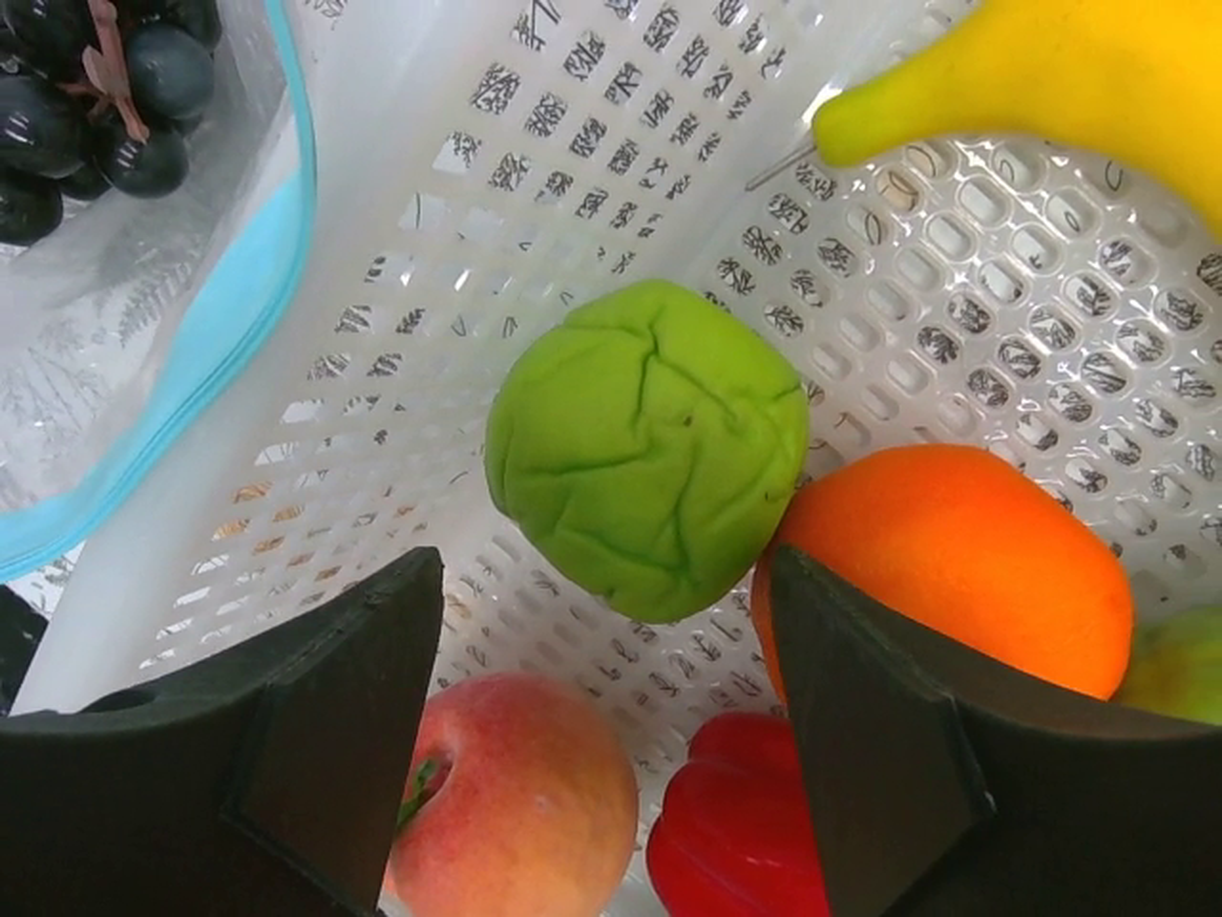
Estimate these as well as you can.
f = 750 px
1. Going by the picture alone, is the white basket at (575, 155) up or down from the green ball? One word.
up
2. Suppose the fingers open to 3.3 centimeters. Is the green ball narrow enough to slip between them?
no
